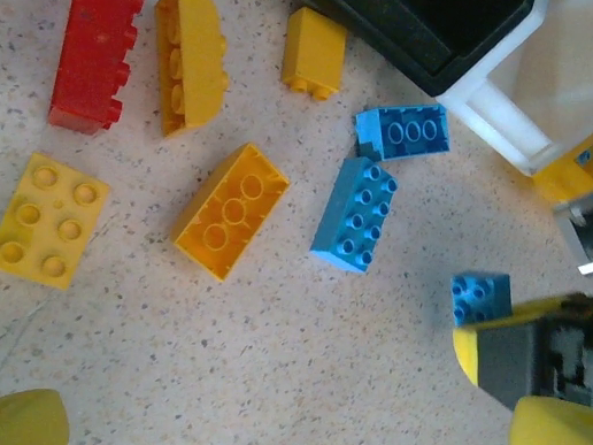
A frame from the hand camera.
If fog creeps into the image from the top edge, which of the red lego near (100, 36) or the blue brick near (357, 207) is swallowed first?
the red lego

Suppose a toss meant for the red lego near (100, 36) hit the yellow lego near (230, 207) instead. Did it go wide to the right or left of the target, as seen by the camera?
right

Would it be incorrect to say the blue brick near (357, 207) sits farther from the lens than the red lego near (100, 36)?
no

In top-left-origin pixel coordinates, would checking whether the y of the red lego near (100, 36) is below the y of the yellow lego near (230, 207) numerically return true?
yes

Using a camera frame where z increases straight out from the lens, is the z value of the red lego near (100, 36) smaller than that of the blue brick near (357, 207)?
yes

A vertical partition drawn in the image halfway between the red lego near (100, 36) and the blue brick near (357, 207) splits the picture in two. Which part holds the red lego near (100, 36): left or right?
left

